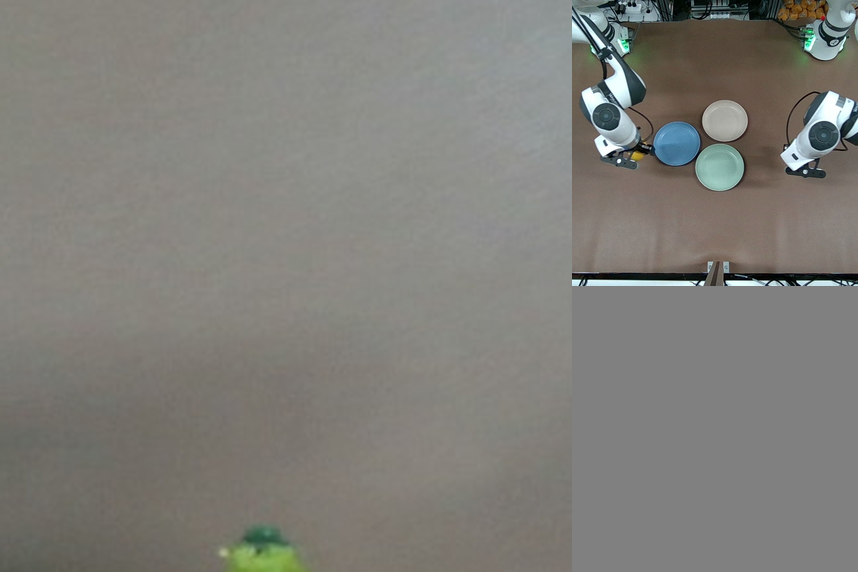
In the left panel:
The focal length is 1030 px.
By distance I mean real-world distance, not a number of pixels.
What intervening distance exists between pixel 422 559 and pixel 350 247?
0.266 ft

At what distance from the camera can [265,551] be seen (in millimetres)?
120

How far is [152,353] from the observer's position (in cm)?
25.3

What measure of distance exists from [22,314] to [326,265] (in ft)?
0.242

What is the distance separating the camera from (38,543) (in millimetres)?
253

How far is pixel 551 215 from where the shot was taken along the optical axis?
0.829 feet

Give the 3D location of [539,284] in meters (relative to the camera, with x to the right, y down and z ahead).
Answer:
(0.063, 0.000, 0.253)

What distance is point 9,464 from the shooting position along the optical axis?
253 millimetres

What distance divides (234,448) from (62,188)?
0.074 m

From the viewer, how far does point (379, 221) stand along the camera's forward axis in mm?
253

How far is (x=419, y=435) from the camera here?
254 millimetres

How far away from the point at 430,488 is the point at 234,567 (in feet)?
0.474

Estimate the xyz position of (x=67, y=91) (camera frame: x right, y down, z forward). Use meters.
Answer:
(-0.050, -0.044, 0.252)

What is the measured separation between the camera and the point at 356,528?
0.254 meters

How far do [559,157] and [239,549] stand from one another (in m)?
0.163

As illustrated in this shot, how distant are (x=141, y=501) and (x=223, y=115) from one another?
0.096 meters

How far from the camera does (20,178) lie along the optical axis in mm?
252

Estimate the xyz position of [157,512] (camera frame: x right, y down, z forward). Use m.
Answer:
(-0.032, 0.056, 0.253)
